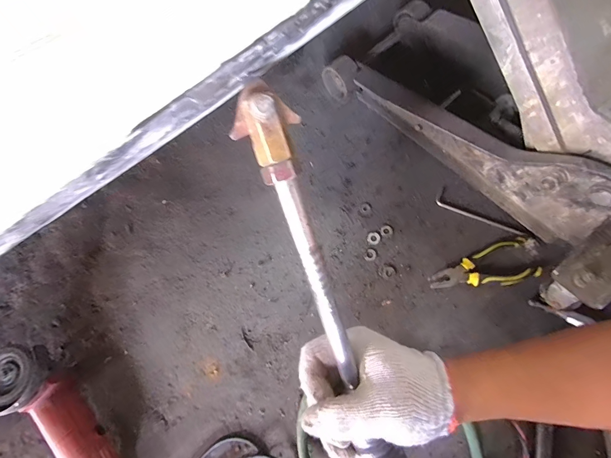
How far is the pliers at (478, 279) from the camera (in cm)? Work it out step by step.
Opposite edges: (432, 288), (538, 266)
Physical size parallel to the image plane ~ 19.9 cm
Size in the image = sqrt((538 - 432)**2 + (288 - 266)**2) = 108 px
Focal length ~ 320 px
Depth = focal length * physical size / size in the image = 320 * 19.9 / 108 = 59.0 cm
